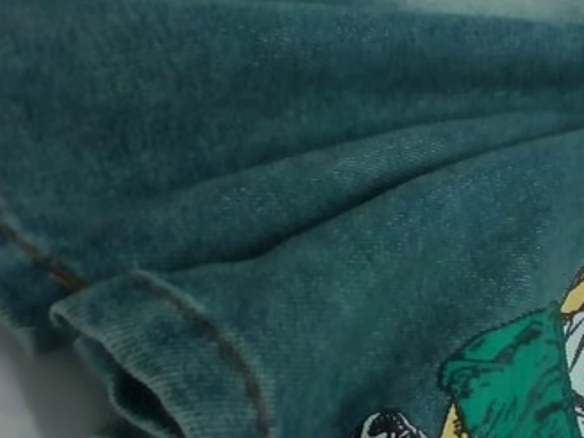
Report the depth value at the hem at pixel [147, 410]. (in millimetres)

About 175 millimetres.

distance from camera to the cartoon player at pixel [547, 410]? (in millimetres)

About 245 millimetres.

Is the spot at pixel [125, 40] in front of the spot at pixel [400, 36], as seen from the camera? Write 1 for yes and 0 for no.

1

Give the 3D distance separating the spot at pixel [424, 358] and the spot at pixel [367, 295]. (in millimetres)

About 22 millimetres.

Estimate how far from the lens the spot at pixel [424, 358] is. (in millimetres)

About 222 millimetres.

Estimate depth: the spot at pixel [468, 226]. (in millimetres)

About 236 millimetres.

